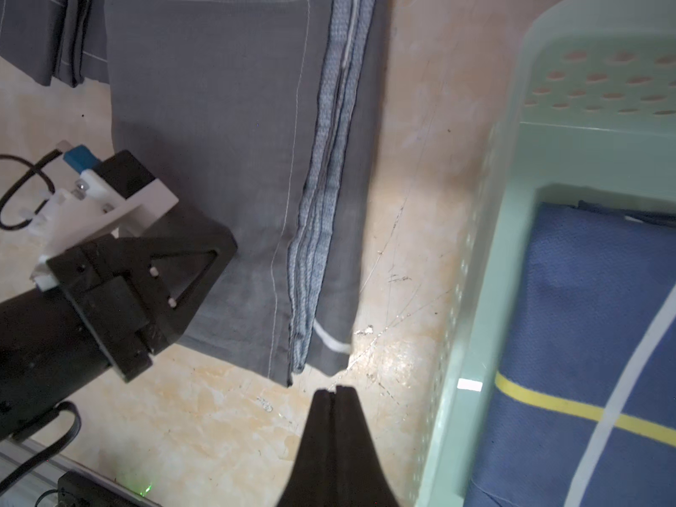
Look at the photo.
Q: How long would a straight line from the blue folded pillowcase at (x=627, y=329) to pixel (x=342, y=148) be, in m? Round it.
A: around 0.19 meters
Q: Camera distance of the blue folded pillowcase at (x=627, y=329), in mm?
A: around 162 millimeters
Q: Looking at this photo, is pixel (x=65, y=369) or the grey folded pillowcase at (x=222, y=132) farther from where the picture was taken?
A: the grey folded pillowcase at (x=222, y=132)
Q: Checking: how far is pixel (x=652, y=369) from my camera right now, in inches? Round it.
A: around 6 inches
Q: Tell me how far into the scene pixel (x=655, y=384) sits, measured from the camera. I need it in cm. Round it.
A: around 17 centimeters
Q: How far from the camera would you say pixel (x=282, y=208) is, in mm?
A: around 205 millimeters
